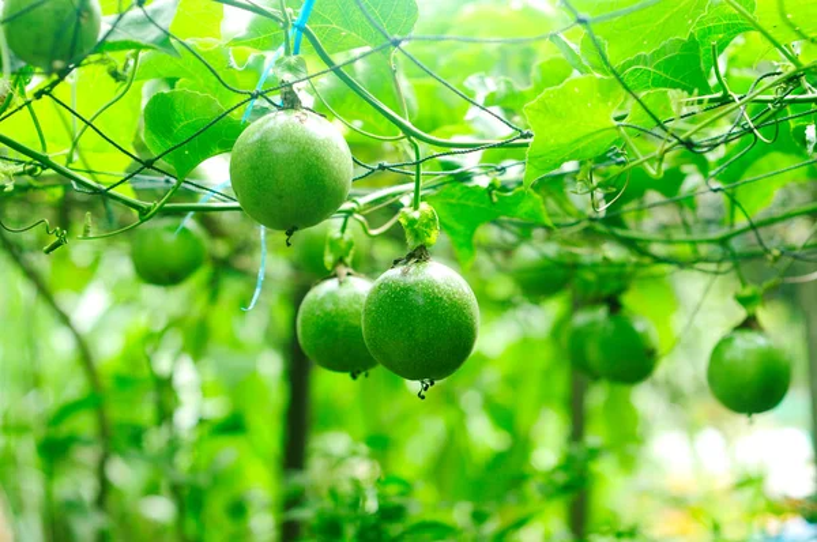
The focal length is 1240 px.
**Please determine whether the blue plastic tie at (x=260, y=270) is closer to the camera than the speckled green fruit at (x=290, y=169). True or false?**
False.

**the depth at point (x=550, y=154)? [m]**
0.685 m.

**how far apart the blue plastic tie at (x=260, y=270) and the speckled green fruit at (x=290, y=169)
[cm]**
12.8 cm.

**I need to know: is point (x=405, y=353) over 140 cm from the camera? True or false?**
False.

